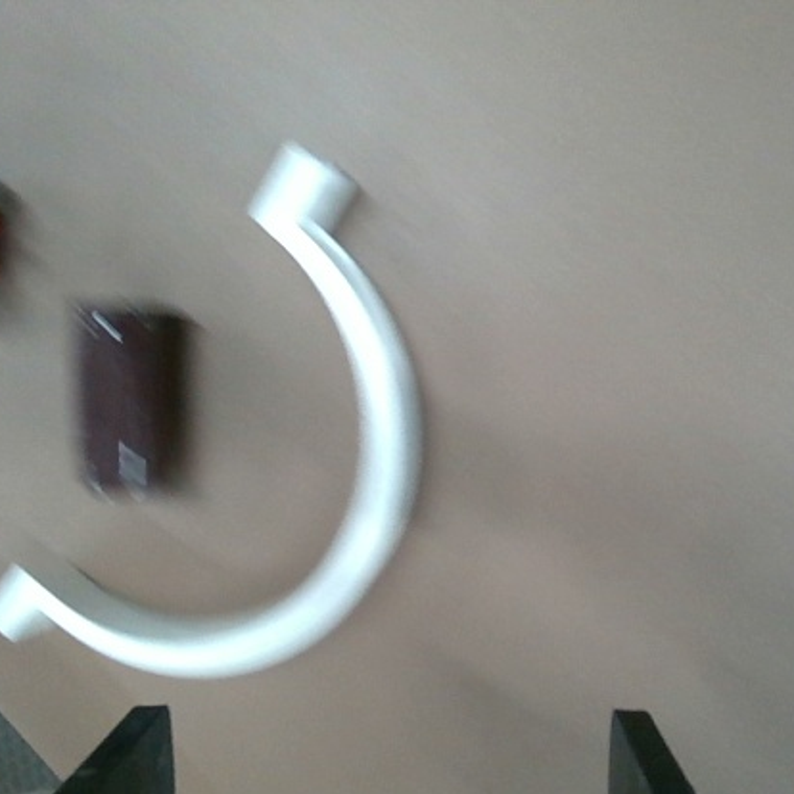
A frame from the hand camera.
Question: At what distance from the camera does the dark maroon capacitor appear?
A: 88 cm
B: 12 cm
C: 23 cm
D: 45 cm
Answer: C

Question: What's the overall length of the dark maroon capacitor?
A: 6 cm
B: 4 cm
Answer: A

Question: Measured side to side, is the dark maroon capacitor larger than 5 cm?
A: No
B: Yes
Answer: A

